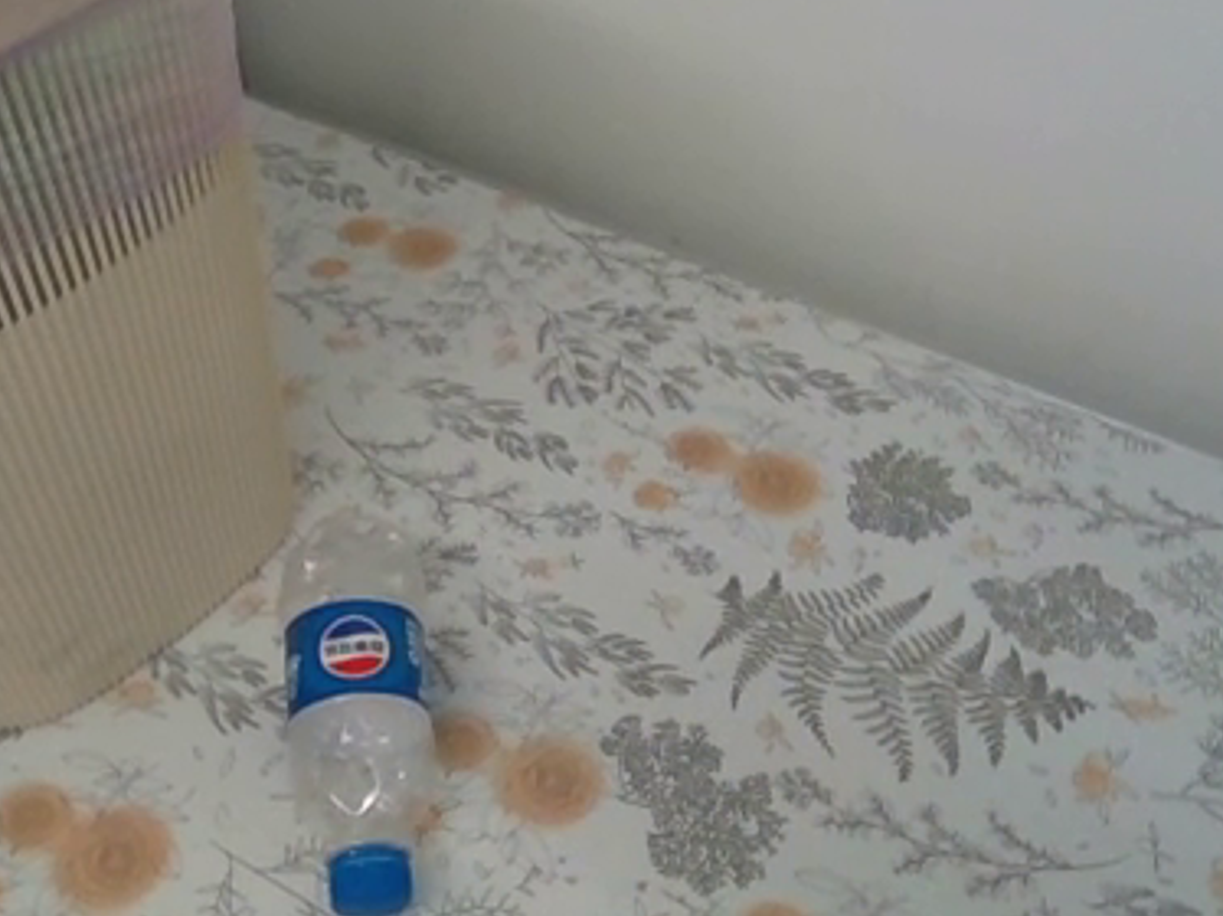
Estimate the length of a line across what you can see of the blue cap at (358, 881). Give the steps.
Actual size ≈ 2.9 cm
Opposite edges: (328, 881), (410, 881)
Size in the image = 410 - 328 = 82 px
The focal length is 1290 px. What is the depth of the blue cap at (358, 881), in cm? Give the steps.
Distance from the camera = focal length × actual size / size in the image = 1290 × 2.9 / 82 = 45.6 cm
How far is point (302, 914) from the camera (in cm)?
48.2
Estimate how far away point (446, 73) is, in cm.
82.2
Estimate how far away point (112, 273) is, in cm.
42.6
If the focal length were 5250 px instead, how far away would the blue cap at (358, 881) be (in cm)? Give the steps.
Distance from the camera = focal length × actual size / size in the image = 5250 × 2.9 / 82 = 185.7 cm
